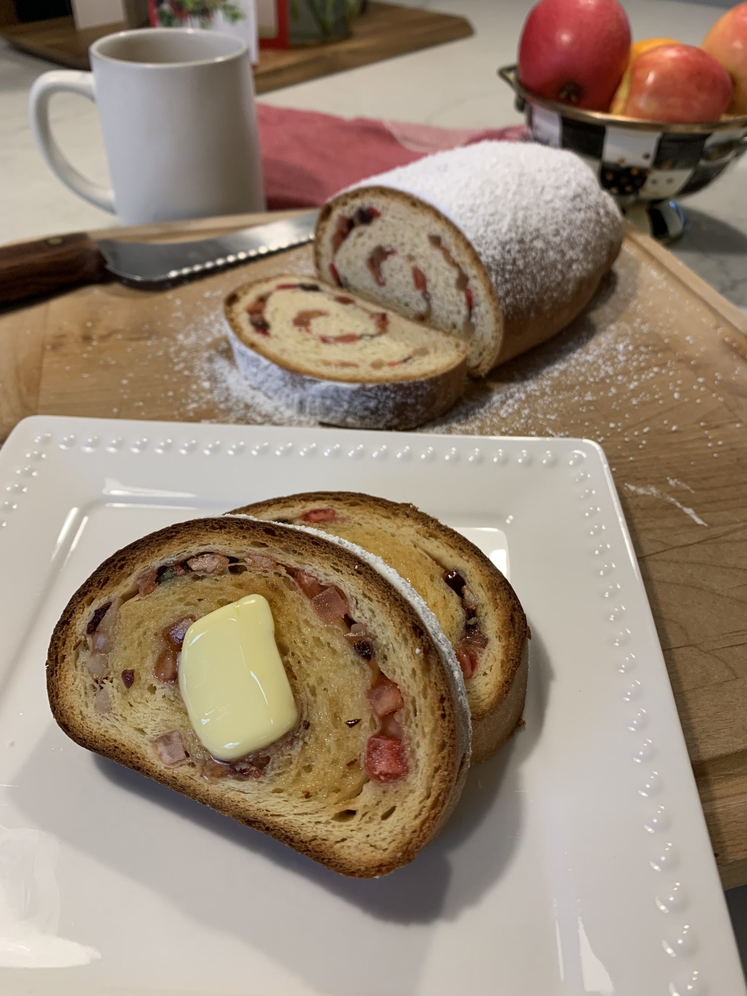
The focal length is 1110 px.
I want to know how far the second bread slice at pixel (x=341, y=355) is from the camera. Report lengths in cm.
=> 49.6 cm
Looking at this photo, what's the depth of the white ceramic mug? Report lengths in cm.
=> 54.4 cm
What is the depth value of the powdered sugar dusted loaf at pixel (x=476, y=243)? Report lengths in cm.
=> 48.9 cm
Give me the range from the camera to the point at (x=673, y=603). Report lengths in cm.
=> 40.6 cm
How much distance separates the camera from the point at (x=132, y=828)? Report lengths in cm.
=> 34.0 cm
Give me the range from the camera to the point at (x=295, y=234). Report lengths in cm.
=> 59.2 cm
